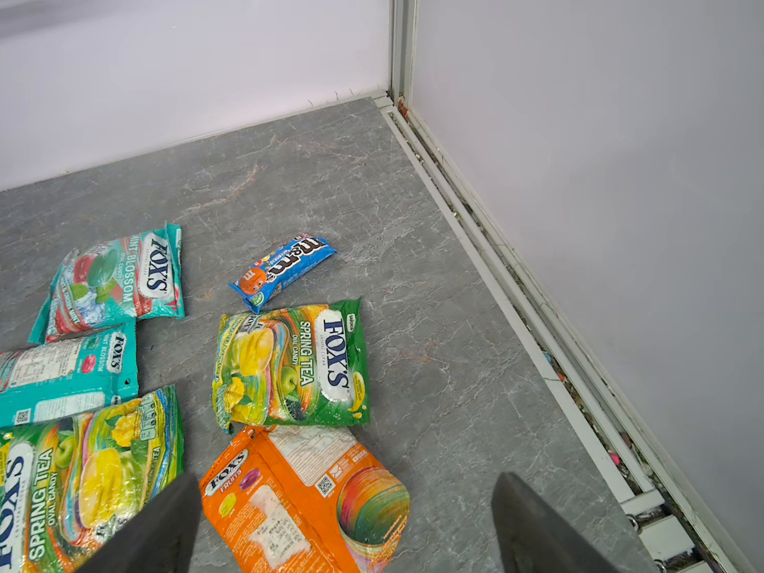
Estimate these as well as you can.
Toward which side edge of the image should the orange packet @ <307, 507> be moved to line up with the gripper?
right
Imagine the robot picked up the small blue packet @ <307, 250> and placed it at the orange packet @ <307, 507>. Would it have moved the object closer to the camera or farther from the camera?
closer
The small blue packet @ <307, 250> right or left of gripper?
left
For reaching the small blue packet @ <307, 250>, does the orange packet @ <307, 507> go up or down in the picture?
up
